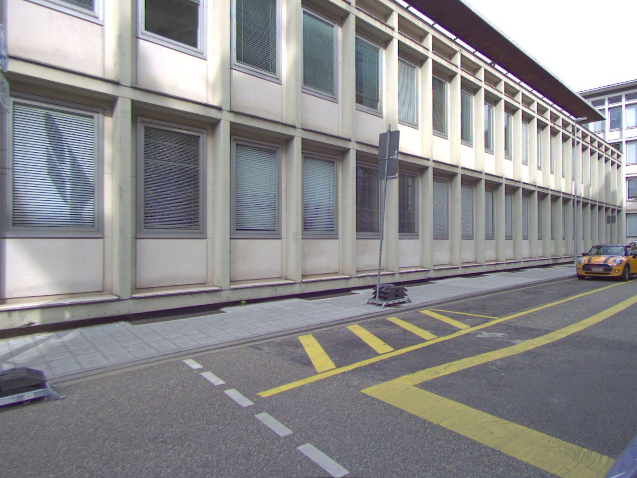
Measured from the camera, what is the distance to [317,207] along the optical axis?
34.9 ft

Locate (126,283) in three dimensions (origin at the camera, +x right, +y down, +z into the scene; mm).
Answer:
(-3418, 764, 7217)

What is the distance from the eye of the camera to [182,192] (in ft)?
33.4

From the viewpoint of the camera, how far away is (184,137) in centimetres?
923

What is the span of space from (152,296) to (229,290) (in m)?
1.59

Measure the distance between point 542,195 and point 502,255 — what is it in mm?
6241

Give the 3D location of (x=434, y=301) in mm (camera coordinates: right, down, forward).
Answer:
(2795, 1448, 9446)

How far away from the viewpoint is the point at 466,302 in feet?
30.6

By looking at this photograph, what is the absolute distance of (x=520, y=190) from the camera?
733 inches

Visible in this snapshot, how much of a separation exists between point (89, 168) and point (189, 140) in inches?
76.8

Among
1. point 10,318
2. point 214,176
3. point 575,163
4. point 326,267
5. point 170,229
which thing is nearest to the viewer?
point 10,318

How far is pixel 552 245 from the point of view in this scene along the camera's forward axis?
21.1m

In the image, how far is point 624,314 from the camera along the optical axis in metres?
7.65

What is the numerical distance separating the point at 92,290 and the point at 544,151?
878 inches

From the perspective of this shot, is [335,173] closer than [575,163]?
Yes

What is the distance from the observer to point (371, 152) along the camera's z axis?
11707 mm

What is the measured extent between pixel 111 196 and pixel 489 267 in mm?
14249

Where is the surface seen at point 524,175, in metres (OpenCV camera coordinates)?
(10.38, -3.08, 19.42)

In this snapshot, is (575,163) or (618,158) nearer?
(575,163)

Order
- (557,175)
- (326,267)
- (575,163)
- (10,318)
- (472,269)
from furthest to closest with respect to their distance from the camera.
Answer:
(575,163) > (557,175) > (472,269) > (326,267) > (10,318)

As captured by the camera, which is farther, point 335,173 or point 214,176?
point 335,173

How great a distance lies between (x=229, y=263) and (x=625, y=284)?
12.9 meters

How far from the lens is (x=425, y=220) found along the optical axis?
13.7 metres
